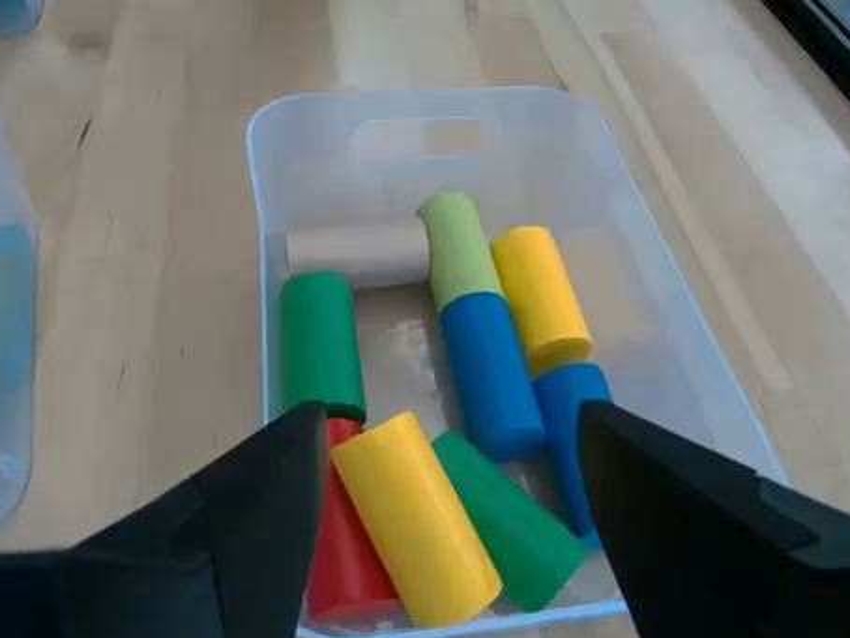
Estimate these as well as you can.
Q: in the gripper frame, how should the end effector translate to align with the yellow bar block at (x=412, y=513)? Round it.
0 cm left, then 5 cm down
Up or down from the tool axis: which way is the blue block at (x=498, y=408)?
Down
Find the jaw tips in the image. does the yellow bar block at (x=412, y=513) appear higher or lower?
Lower
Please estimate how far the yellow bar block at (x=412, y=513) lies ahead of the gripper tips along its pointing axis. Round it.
Around 5 cm
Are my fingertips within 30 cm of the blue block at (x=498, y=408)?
Yes
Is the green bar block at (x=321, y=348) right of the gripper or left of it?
Left
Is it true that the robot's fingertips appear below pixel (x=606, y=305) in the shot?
Yes
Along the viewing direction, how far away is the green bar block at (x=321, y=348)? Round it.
Around 23 cm
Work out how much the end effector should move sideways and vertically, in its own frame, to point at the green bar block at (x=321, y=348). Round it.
4 cm left, then 3 cm down
